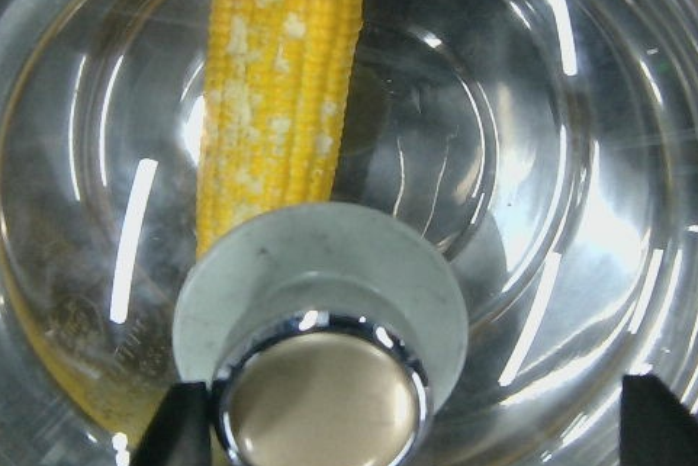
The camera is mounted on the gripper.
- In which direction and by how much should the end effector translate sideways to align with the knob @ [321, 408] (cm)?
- Left by 2.0 cm
